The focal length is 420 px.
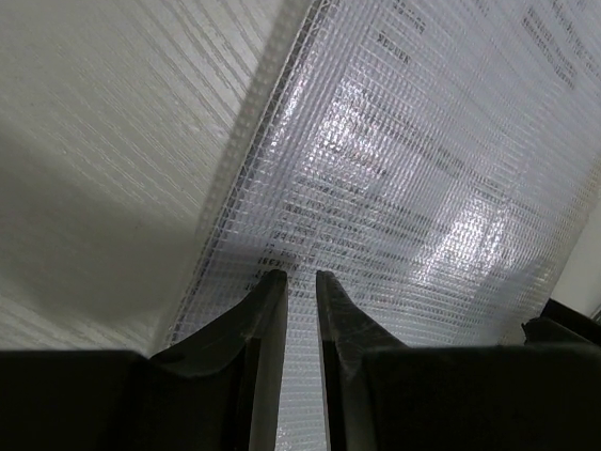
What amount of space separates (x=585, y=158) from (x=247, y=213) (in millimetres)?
226

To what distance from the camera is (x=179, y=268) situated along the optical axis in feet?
0.425

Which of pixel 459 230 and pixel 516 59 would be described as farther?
pixel 459 230

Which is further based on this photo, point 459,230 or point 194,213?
point 459,230

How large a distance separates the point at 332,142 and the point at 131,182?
6.5cm

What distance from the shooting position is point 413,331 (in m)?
0.215

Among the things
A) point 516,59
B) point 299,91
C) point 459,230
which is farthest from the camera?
point 459,230

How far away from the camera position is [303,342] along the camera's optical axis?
0.563 ft

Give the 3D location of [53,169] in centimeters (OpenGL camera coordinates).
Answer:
(-5.9, 1.3, -10.1)

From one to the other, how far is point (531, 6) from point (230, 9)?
13.5cm

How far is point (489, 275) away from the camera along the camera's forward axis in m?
0.235

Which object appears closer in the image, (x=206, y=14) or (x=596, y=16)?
(x=206, y=14)

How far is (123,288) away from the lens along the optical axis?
0.122 meters

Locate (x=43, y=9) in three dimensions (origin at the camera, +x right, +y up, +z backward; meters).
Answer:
(-0.054, 0.045, -0.089)

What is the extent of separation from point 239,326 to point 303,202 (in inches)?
2.47

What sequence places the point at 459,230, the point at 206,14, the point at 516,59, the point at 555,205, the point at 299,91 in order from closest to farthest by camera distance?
1. the point at 206,14
2. the point at 299,91
3. the point at 516,59
4. the point at 459,230
5. the point at 555,205

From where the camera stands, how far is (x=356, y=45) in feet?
0.434

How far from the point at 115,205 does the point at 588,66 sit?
0.237 m

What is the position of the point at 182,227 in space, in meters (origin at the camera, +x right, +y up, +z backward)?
(-0.035, -0.001, -0.125)

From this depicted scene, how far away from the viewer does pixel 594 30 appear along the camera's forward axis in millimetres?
202

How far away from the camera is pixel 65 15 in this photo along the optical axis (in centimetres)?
9.2

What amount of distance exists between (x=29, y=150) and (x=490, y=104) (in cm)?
17.2

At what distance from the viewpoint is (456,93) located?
167 mm
